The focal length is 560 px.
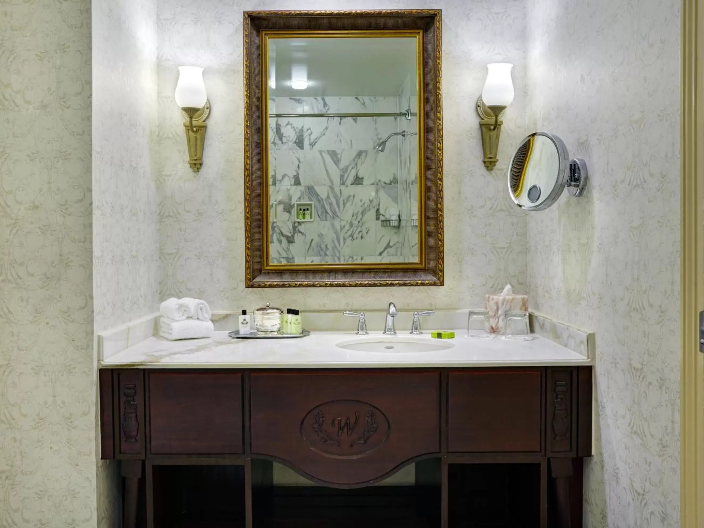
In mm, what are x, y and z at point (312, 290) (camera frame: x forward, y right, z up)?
(2284, -160, -107)

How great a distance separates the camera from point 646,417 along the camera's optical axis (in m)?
1.38

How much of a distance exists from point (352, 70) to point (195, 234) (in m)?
0.92

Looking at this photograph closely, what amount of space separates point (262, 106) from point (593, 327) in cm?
149

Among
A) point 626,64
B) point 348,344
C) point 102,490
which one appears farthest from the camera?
point 348,344

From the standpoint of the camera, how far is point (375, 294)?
2288 mm

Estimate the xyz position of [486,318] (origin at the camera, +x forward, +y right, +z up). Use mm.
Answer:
(2177, 530, -214)

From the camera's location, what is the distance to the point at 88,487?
5.64 ft

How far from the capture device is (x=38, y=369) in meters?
1.71

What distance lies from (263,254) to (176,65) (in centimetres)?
84

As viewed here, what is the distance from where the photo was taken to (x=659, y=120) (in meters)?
1.30

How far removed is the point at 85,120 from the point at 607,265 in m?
1.60

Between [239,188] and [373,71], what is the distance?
2.36 ft

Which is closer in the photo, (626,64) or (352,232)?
(626,64)

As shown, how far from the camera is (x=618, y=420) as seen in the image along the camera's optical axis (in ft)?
4.99

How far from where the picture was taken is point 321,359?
1.75 meters

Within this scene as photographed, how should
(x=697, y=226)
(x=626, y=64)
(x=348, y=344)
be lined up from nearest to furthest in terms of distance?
(x=697, y=226) → (x=626, y=64) → (x=348, y=344)

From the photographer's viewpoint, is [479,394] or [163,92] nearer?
[479,394]

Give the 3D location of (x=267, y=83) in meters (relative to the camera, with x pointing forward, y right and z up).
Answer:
(2.25, -0.34, 0.73)

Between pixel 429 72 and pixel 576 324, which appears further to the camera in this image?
pixel 429 72

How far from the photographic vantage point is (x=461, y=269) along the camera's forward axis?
2276 millimetres

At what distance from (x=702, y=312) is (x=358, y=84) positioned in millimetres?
1536

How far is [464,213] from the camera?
2266mm
